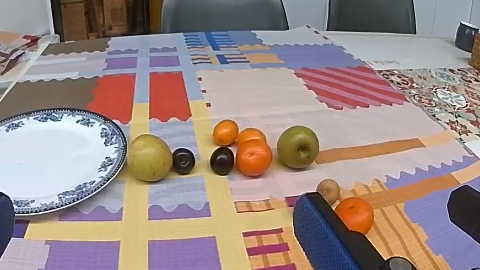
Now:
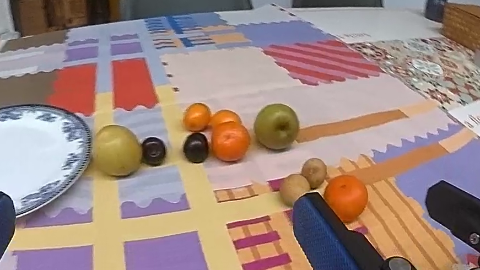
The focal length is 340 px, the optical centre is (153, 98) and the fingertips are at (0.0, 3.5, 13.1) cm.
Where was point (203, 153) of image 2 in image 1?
[228, 166]
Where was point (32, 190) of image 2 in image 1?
[68, 187]
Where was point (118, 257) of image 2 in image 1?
[142, 254]
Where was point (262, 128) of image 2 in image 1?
[284, 148]
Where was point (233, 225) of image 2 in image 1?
[249, 234]
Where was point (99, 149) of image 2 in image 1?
[133, 155]
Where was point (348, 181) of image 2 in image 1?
[357, 203]
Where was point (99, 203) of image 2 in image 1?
[129, 204]
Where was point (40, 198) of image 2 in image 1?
[75, 195]
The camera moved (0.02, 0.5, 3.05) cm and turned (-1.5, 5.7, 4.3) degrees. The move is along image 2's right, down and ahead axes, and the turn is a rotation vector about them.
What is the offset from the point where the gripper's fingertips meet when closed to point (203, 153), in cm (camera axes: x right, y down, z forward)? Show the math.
In image 1: (228, 166)
Lens distortion: small
With the camera's turn undone = (228, 166) rotated by (1.5, -5.7, -4.3) degrees = (197, 151)
Parallax in x = 197 - 203 = -6 px, too small to triangulate
Estimated depth ≈ 33.3 cm
Right of the camera = (x - centre x) * depth / focal length = (203 - 153) * 33.3 / 340 = 4.9 cm
Down from the camera = (y - centre y) * depth / focal length = (153 - 98) * 33.3 / 340 = 5.4 cm
From the fingertips = (right, down, depth) - fingertips = (4.9, 5.4, 33.3) - (0.0, 3.5, 13.1) = (4.9, 1.9, 20.2) cm
Between the fingers? no
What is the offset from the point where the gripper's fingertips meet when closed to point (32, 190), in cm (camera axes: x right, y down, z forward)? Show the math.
In image 1: (68, 187)
Lens distortion: too large to triangulate
Estimated depth ≈ 30.1 cm
Right of the camera ≈ -11.6 cm
Down from the camera ≈ 8.7 cm
From the fingertips = (right, down, depth) - fingertips = (-11.6, 8.7, 30.1) - (0.0, 3.5, 13.1) = (-11.6, 5.2, 17.0) cm
Between the fingers? no
